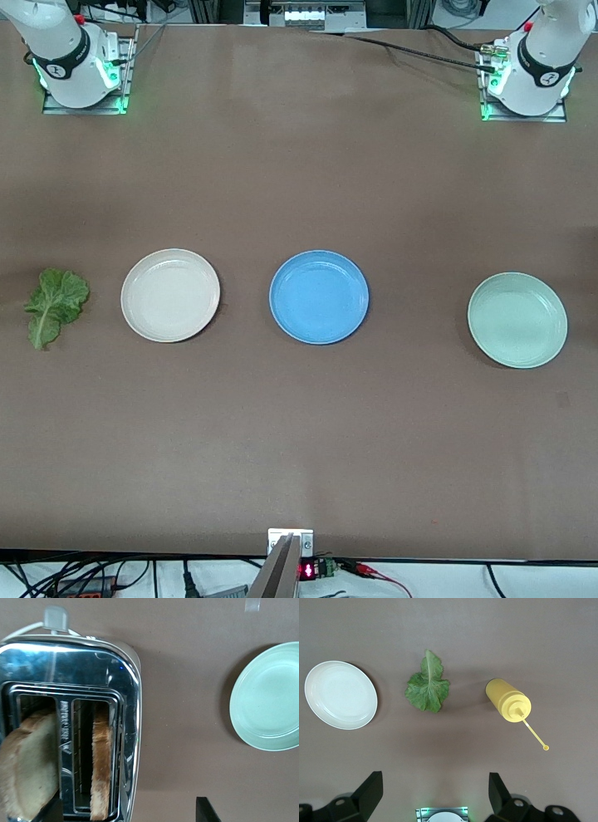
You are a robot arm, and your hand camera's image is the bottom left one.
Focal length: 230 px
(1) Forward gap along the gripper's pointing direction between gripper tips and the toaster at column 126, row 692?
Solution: 6.0 cm
